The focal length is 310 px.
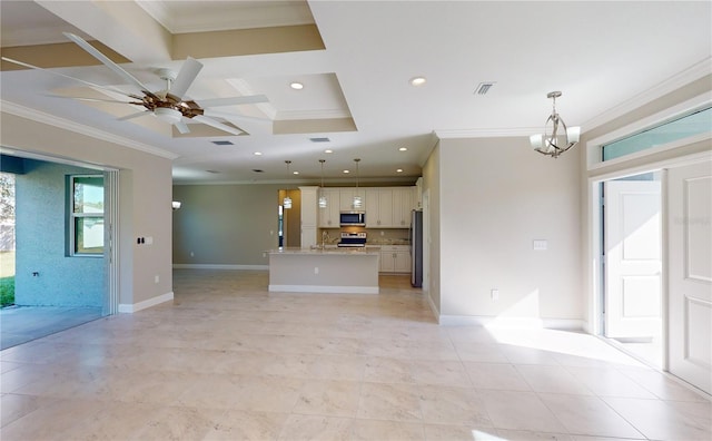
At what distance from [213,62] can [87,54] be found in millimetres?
1061

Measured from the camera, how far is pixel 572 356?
3270 mm

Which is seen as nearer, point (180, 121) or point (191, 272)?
point (180, 121)

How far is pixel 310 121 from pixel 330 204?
14.8ft

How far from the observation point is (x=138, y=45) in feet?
7.09

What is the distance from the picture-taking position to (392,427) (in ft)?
6.99

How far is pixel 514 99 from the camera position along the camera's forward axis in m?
3.17

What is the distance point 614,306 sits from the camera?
371 cm

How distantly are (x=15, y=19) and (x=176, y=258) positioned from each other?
8.64m

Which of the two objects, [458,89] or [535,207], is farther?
[535,207]

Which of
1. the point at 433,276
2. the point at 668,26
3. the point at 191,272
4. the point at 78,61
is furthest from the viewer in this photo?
the point at 191,272

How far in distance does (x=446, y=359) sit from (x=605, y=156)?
3136 millimetres

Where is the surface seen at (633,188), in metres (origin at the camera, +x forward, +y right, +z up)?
(3.64, 3.31, 0.38)

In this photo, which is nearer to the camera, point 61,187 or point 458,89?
point 458,89

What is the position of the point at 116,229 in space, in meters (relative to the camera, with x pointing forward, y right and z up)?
(4.86, -3.82, -0.15)

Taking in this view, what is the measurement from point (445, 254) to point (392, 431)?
2.62m

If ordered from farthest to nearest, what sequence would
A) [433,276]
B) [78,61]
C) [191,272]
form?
[191,272]
[433,276]
[78,61]

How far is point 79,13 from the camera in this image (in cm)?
182

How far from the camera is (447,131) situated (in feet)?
13.8

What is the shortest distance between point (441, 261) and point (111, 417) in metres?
3.75

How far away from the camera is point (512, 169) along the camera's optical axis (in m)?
4.20

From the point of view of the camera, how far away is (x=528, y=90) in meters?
2.96

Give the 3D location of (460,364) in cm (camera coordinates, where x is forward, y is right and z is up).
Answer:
(308, 105, -145)
